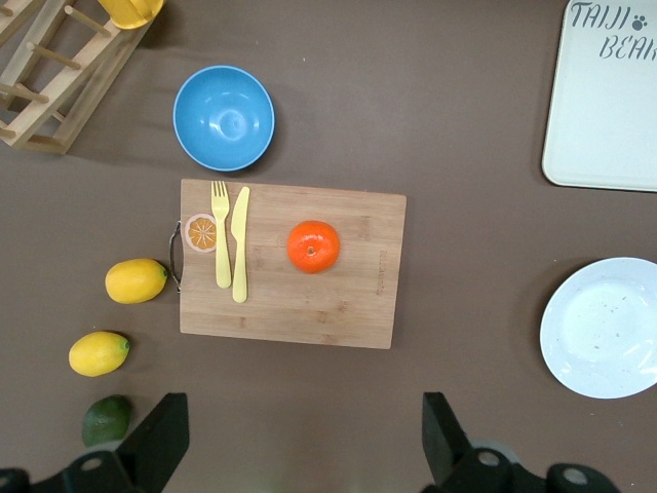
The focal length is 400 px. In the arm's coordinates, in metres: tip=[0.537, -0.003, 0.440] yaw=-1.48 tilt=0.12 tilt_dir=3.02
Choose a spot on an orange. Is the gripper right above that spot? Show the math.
Orange: at (313, 240)
Going straight down, the gripper lands at: (331, 238)
Error right in the picture ≈ -0.023 m
Error up in the picture ≈ -0.002 m
Picture right, in the arm's axes = (cos(yaw), sin(yaw)) = (cos(-1.48), sin(-1.48)) = (0.091, -0.996)
Picture up, in the arm's axes = (-sin(yaw), cos(yaw)) = (0.996, 0.091)
Move = error right × picture right + error up × picture up = -0.023 × (0.091, -0.996) + (-0.002) × (0.996, 0.091) = (-0.004, 0.023) m
Target = tip + move = (0.537, -0.003) + (-0.004, 0.023) = (0.533, 0.020) m
Distance to move = √((-0.004)² + 0.023²) = 0.023 m
Lined up (within 0.02 m)? 0.023 ≥ 0.02, so no
